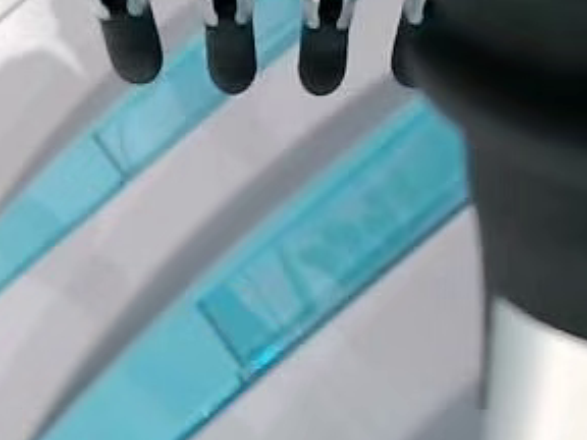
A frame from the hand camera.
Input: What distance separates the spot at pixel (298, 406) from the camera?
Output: 21.1 cm.
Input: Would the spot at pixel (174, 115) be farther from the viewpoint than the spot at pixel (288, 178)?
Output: Yes.
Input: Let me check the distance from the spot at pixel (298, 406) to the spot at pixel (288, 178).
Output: 10.0 cm.
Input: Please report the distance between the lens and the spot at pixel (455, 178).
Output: 23.8 cm.
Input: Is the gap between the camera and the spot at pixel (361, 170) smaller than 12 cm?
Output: No.
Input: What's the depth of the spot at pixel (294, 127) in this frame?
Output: 28.3 cm.
